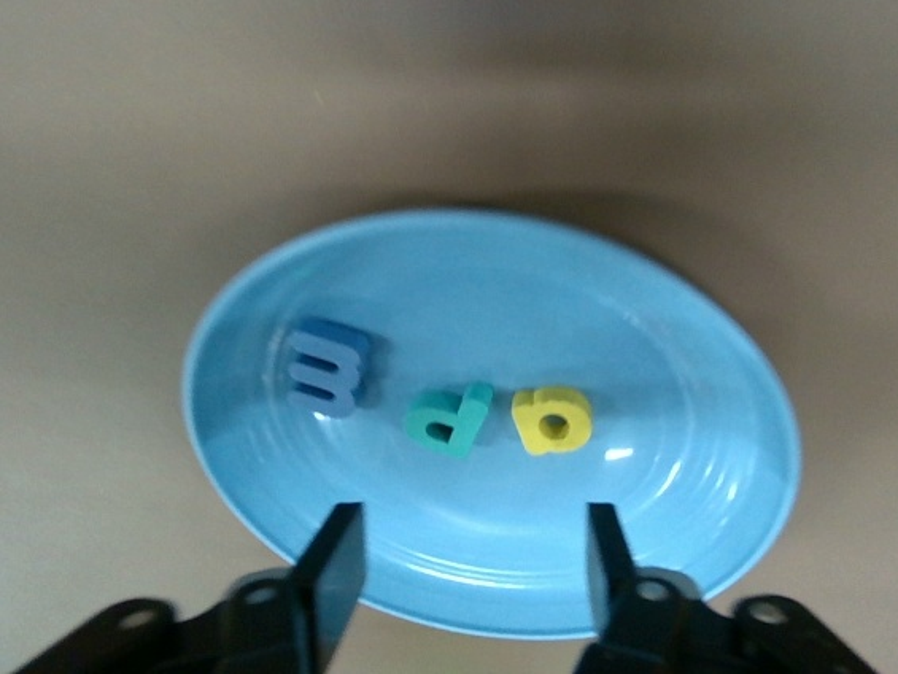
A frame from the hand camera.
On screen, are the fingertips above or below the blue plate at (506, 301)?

below

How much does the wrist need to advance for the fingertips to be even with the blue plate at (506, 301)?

26 mm

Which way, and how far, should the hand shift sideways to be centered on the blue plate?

8 mm to the right

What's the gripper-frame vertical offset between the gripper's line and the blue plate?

60 mm up

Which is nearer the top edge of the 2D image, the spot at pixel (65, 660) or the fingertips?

the fingertips

